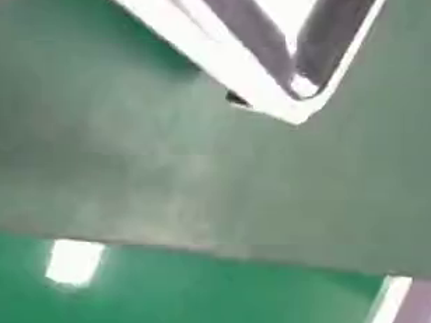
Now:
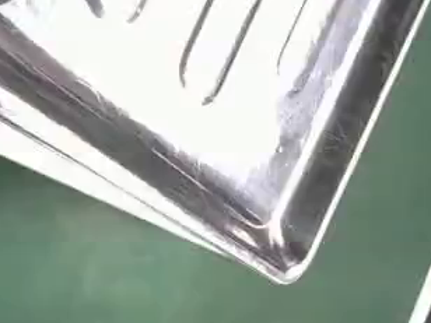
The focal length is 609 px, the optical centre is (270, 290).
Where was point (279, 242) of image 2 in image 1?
[295, 59]
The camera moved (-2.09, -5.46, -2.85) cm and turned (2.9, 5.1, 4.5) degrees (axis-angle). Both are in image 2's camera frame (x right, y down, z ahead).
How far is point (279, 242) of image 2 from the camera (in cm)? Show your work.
Match in image 1: (295, 59)
Lens distortion: small
Corrected for the turn = (295, 59) rotated by (-2.9, -5.1, -4.5) degrees = (224, 94)
Shift in y = 94 - 242 = -148 px
Pixels from centre = 94 - 290 = -196 px
Depth = (focal length × move down - pixels from centre × move ahead) / shift = (609 × (-5.46) - (-196) × (-2.85)) / (-148) = (-3325.14 - 558.6) / (-148) = -3883.74 / (-148) = 26.2 cm
